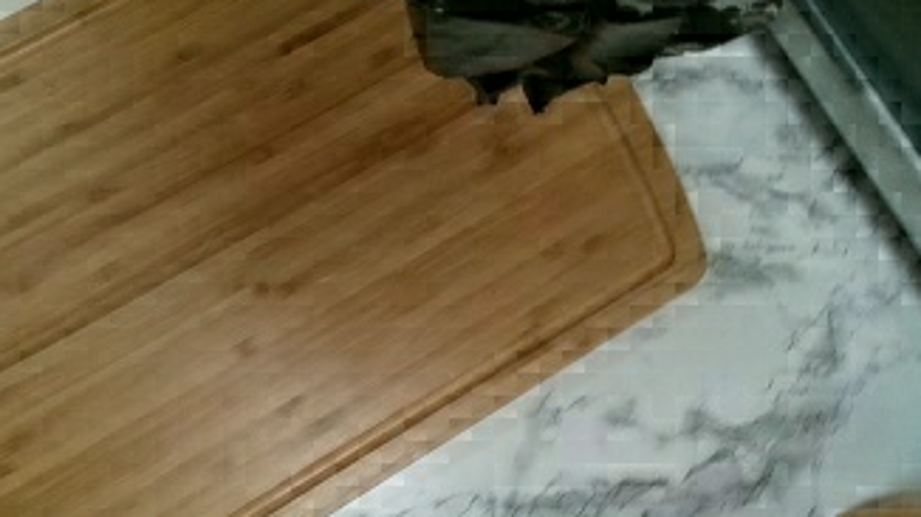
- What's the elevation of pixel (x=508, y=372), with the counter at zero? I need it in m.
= 0.016
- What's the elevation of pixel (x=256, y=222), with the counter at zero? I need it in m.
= 0.018
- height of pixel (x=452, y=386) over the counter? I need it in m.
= 0.016
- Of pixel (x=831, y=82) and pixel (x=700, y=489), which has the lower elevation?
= pixel (x=700, y=489)
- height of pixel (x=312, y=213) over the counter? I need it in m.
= 0.018
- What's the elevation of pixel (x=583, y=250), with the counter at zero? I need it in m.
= 0.018
